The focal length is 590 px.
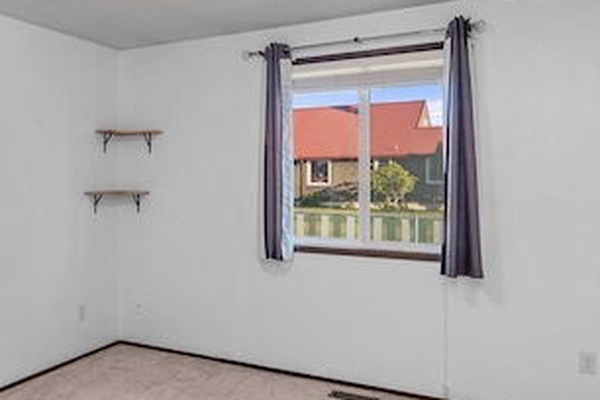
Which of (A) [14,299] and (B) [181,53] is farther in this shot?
(B) [181,53]

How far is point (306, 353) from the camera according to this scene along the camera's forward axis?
4.29 metres

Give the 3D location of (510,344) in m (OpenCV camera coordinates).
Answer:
(1.18, 0.83, 3.81)

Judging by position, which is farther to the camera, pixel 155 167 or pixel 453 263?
pixel 155 167

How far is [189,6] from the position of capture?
3.61 metres

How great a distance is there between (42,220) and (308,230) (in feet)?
6.39

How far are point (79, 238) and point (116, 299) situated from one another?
74 centimetres

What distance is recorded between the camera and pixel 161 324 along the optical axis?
4712 millimetres

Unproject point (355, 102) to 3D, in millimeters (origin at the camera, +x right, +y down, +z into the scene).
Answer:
(359, -680, 4225)

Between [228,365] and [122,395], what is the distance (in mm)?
955

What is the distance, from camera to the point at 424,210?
162 inches

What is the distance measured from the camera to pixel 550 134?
369cm

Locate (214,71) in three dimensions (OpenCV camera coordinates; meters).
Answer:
(-0.67, -0.99, 4.46)

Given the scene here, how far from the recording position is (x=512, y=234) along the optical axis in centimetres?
378

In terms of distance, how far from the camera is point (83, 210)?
4374mm

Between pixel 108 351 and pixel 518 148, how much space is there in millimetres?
3279

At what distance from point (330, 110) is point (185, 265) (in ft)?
5.37

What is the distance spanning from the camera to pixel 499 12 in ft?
12.3

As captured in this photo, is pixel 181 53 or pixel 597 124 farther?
pixel 181 53

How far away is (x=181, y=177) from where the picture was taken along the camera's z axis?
460 cm

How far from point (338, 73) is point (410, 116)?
22.7 inches
